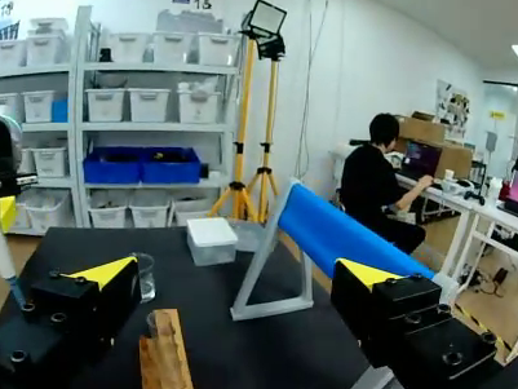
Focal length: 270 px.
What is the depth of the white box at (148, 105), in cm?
183.3
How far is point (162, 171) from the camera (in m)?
1.803
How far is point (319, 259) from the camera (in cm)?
29.5
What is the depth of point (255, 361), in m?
0.351
